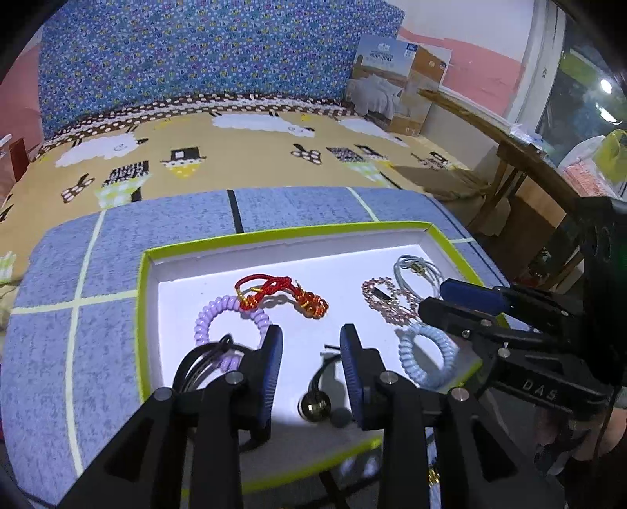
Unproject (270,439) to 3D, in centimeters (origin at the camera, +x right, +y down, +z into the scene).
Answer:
(-2.2, 9.4, 10.8)

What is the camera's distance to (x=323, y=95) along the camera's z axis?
1100mm

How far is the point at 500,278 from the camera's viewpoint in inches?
10.46

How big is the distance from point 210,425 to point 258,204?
22.1 cm

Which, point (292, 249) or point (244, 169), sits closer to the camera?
point (292, 249)

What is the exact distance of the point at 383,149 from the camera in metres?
0.743

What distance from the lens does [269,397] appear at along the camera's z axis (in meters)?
0.079

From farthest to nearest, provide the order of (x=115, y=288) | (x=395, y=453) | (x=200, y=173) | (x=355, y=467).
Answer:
1. (x=200, y=173)
2. (x=115, y=288)
3. (x=355, y=467)
4. (x=395, y=453)

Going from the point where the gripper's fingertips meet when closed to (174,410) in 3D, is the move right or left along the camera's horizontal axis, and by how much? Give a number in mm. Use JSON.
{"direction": "left", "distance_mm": 44}

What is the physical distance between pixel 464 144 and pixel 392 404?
1.366 m

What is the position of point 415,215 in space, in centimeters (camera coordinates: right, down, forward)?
(14.6, -7.5, 30.7)

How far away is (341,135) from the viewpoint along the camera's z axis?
75.3cm

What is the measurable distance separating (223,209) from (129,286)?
0.393ft

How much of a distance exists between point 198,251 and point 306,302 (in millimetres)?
85

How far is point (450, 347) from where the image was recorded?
166 mm

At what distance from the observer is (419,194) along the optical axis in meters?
0.364

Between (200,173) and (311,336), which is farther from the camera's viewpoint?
(200,173)

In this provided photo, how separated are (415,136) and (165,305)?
4.538 feet

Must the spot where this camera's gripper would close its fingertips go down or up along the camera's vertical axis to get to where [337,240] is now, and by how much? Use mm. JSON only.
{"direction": "up", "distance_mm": 60}

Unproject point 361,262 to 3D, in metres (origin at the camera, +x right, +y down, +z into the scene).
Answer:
(0.047, -0.006, 0.217)

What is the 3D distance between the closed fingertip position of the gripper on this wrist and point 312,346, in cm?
2.9

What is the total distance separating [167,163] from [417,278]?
1.644ft

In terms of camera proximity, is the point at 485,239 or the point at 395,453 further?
the point at 485,239

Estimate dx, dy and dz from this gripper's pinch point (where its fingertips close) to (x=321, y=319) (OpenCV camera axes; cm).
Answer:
(0.8, 0.1, 3.9)

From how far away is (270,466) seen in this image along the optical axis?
0.316 ft

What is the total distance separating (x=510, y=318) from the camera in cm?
21.5

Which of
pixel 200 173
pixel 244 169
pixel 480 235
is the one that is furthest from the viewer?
pixel 480 235
